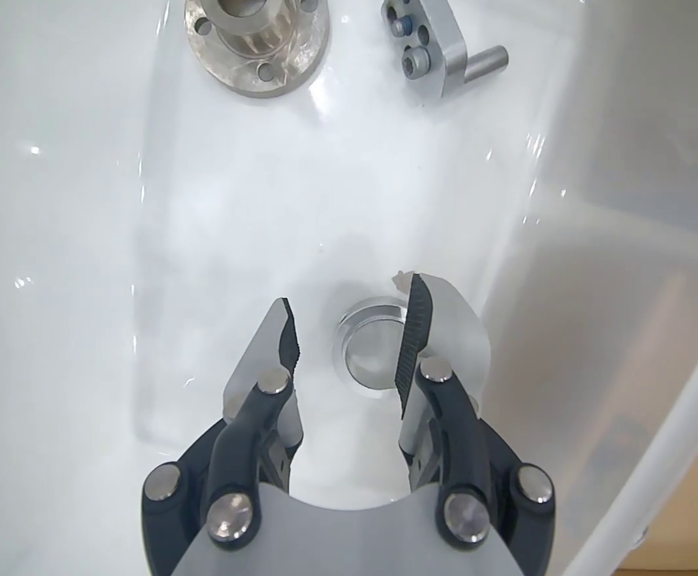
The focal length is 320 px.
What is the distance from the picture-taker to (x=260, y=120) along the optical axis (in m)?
0.14

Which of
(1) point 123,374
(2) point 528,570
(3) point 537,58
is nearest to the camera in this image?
(2) point 528,570

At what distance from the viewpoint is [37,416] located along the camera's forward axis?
18.5cm

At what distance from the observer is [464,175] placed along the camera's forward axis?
143 mm

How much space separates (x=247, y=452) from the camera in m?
0.07

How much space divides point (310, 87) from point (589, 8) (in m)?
0.13

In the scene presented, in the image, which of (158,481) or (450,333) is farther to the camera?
(450,333)

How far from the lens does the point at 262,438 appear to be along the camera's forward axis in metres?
0.07

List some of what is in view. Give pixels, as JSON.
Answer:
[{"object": "small metal ring", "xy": [369, 349]}]

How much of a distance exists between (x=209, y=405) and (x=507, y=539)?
0.16 m

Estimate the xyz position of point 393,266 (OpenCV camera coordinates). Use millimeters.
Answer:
(21, -9, 156)

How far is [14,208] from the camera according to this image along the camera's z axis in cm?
15.2

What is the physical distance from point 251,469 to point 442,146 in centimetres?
14.0

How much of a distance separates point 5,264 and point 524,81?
270 mm

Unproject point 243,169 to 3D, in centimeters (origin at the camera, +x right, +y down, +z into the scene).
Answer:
(-5.0, -5.3, 14.6)

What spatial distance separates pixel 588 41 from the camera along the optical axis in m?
0.12

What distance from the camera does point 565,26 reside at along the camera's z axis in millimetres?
123

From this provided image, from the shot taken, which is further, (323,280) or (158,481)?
(323,280)
